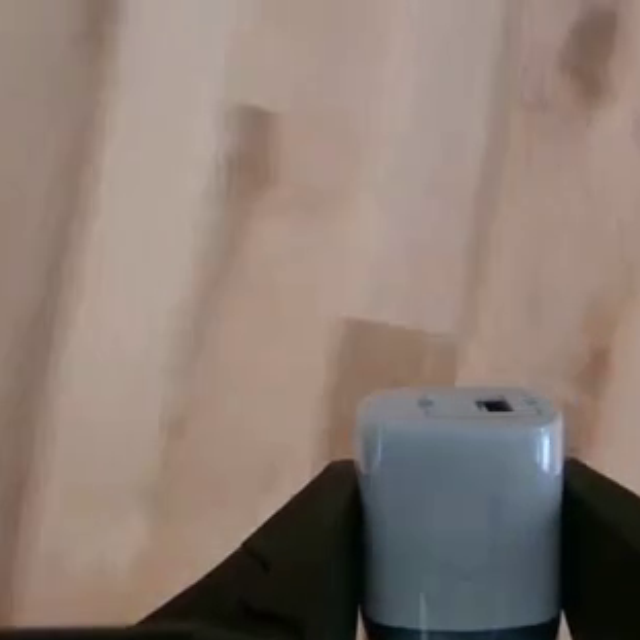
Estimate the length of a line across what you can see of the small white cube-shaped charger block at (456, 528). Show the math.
Actual span ~ 2.7 cm
Endpoints: (365, 528), (560, 528)
Span in the image = 560 - 365 = 195 px
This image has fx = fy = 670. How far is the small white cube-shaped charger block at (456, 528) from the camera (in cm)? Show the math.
Distance from the camera = focal length * actual span / span in the image = 670 * 2.7 / 195 = 9.3 cm
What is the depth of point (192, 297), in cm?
21.6
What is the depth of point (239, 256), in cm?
21.7
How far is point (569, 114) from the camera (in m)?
0.219
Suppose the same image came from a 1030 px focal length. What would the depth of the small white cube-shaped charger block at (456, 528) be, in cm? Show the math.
Distance from the camera = focal length * actual span / span in the image = 1030 * 2.7 / 195 = 14.3 cm
